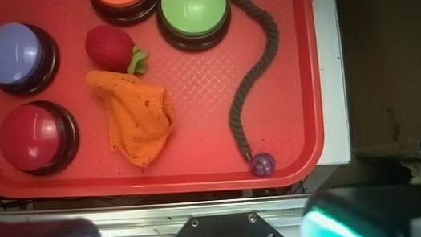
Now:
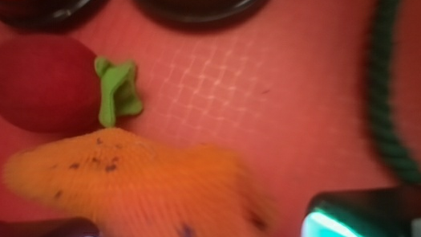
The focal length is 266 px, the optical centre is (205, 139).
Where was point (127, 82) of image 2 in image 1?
[142, 59]
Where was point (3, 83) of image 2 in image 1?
[97, 42]
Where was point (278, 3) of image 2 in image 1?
[217, 50]
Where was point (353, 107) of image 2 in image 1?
[229, 103]
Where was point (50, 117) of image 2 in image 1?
[110, 61]
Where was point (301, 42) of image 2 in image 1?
[219, 69]
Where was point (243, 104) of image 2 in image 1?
[186, 86]
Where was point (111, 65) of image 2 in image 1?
[139, 51]
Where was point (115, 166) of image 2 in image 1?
[133, 82]
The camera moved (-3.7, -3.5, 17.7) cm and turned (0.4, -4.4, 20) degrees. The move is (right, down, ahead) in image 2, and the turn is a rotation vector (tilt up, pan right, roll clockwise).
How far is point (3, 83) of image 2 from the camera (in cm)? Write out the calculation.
Same point in image 1: (97, 42)
Lens distortion: too large to triangulate
Depth by eye: about 10.2 cm
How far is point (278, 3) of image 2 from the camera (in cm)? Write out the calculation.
Same point in image 1: (217, 50)
Lens distortion: small
Without the rotation = (217, 50) rotated by (-0.4, 4.4, -20) degrees = (206, 50)
Disparity in x = 206 - 278 = -72 px
Pixels from centre = 206 - 205 = 1 px
Depth = (focal length * move right - pixels from centre * move ahead) / disparity = (266 * (-3.7) - 1 * 17.7) / (-72) = (-984.2 - 17.7) / (-72) = -1001.9 / (-72) = 13.9 cm
